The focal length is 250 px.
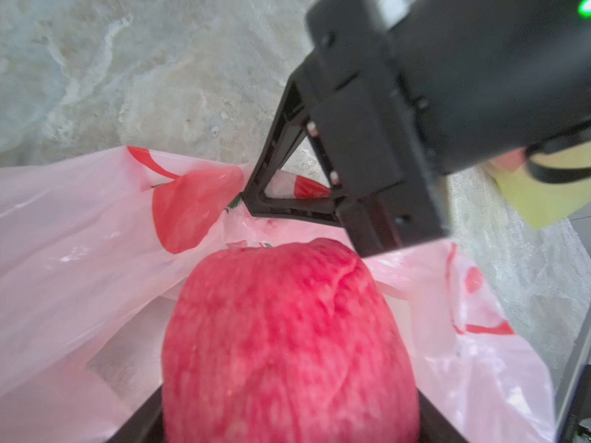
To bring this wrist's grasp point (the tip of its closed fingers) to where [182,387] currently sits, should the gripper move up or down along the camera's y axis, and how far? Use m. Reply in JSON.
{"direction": "up", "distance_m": 0.017}

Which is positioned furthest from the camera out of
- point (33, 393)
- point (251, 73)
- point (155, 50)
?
point (251, 73)

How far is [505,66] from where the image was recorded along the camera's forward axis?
64mm

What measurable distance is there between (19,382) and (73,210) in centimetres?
9.1

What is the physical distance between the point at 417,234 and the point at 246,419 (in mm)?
59

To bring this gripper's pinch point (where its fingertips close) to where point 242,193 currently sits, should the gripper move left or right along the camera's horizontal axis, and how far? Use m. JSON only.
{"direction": "left", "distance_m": 0.032}

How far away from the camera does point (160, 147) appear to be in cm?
18.2

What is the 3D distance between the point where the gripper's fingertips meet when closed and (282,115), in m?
0.09

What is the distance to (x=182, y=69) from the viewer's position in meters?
0.20

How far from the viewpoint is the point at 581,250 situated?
1.290 feet

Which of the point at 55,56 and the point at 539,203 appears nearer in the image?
the point at 55,56

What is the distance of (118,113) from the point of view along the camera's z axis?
0.18 metres

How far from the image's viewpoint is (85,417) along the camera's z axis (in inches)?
5.21

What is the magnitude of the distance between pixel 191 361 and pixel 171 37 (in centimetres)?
23.8

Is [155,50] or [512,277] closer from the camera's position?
[155,50]

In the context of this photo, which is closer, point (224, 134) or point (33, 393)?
point (33, 393)

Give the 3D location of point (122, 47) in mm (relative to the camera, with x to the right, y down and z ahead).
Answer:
(-130, -122, 188)

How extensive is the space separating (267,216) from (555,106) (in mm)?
117

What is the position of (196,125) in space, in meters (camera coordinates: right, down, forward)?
(-0.079, -0.070, 0.196)

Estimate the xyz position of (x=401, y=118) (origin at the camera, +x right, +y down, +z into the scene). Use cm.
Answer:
(2.6, -2.4, 6.2)

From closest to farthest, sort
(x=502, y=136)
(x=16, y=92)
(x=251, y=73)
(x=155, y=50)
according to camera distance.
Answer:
(x=502, y=136) → (x=16, y=92) → (x=155, y=50) → (x=251, y=73)

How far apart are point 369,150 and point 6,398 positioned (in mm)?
207

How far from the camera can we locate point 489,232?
0.31 meters

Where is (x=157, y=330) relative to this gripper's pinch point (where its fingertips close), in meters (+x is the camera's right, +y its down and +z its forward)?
(-0.087, 0.012, 0.062)

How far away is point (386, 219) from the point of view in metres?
0.07

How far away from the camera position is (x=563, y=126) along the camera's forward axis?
0.07 m
